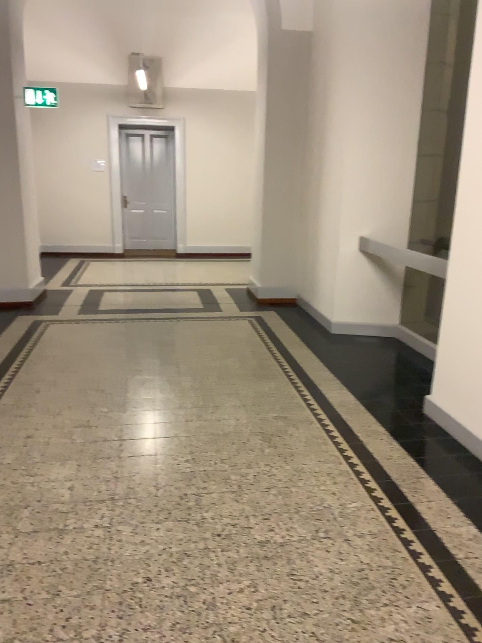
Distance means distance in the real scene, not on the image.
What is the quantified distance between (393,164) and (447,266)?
2018mm

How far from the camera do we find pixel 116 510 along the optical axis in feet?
8.12

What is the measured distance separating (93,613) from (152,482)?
33.1 inches

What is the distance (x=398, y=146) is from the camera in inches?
193

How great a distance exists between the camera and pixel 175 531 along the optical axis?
235 centimetres

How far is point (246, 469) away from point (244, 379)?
131 cm

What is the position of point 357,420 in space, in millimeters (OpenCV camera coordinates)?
(731, 624, 3453)

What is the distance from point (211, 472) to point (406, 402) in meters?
1.60

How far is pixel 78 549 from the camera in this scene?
221 centimetres

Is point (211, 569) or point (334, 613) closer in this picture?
point (334, 613)

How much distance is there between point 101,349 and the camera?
4.68 metres

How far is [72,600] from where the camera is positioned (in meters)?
1.95

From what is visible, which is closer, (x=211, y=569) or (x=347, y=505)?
(x=211, y=569)

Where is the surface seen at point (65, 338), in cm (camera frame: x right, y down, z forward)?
(-158, 16, 492)

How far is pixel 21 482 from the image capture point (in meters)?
2.67

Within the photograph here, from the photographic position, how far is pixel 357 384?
4.07m

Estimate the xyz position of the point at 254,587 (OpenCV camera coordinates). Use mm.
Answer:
(51, 990, 2049)

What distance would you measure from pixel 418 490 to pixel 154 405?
1.72 metres

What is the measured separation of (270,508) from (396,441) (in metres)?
1.02

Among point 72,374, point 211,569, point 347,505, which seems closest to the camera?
point 211,569

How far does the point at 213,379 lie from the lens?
4106mm

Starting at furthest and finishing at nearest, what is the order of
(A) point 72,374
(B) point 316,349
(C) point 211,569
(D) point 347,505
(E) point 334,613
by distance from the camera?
(B) point 316,349, (A) point 72,374, (D) point 347,505, (C) point 211,569, (E) point 334,613
